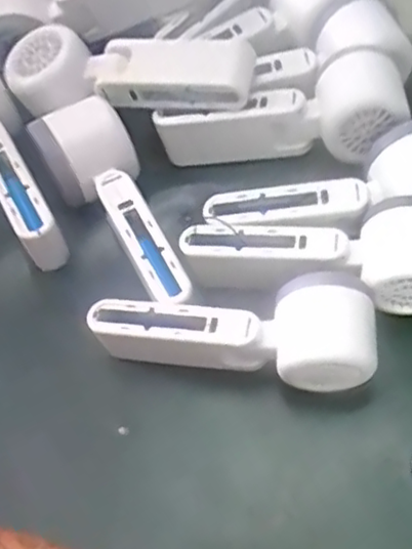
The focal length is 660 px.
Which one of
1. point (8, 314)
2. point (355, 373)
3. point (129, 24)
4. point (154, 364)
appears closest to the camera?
point (355, 373)

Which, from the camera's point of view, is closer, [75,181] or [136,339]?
[136,339]

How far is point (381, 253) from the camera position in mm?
390

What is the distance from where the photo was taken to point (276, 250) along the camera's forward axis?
40.4 centimetres

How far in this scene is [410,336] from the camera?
0.404 meters

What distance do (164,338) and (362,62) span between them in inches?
8.74

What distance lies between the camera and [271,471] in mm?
378

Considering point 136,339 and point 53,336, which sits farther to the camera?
point 53,336

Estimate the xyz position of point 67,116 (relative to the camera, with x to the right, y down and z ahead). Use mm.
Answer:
(-85, -96, 457)

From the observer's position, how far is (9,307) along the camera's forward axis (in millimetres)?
462

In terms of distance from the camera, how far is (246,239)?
41.0 centimetres

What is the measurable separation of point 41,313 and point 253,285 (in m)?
0.146

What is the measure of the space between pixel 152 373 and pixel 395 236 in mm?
169

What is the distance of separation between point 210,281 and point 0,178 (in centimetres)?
14.3

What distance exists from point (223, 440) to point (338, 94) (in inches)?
9.46

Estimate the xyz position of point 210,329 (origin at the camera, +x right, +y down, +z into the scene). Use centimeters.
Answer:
(0.3, 3.2, 38.3)

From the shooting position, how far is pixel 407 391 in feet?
1.257

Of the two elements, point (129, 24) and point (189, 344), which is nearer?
point (189, 344)

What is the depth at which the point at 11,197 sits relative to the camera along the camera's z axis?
17.34 inches

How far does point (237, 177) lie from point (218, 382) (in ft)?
0.504

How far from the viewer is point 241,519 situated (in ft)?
1.201

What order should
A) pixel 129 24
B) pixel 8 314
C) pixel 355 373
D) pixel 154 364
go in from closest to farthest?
pixel 355 373
pixel 154 364
pixel 8 314
pixel 129 24

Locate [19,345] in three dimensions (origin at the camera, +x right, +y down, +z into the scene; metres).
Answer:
(-0.121, 0.048, 0.452)
